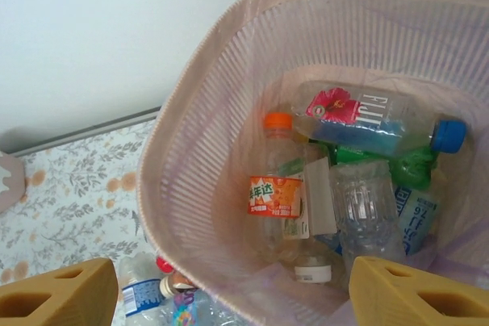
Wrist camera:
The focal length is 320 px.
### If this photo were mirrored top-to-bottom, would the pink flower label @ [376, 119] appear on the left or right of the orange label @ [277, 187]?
Right.

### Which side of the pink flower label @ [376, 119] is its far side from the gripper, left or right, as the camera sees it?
Right.

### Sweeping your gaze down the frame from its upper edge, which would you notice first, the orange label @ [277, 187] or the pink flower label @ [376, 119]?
The pink flower label.

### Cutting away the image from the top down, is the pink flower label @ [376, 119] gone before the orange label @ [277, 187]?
Yes.

